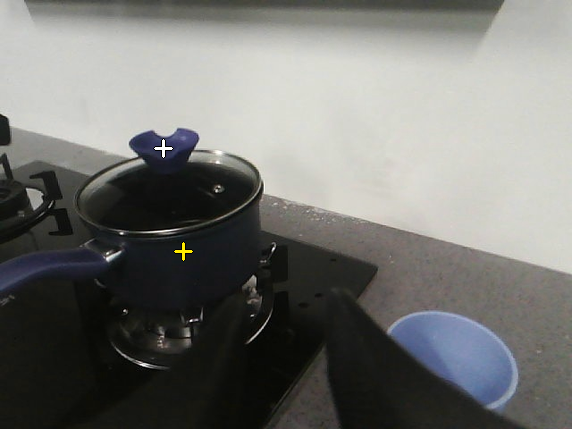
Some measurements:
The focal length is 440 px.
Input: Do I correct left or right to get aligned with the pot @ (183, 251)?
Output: left
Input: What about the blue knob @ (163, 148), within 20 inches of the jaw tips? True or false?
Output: true
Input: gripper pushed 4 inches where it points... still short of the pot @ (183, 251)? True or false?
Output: true
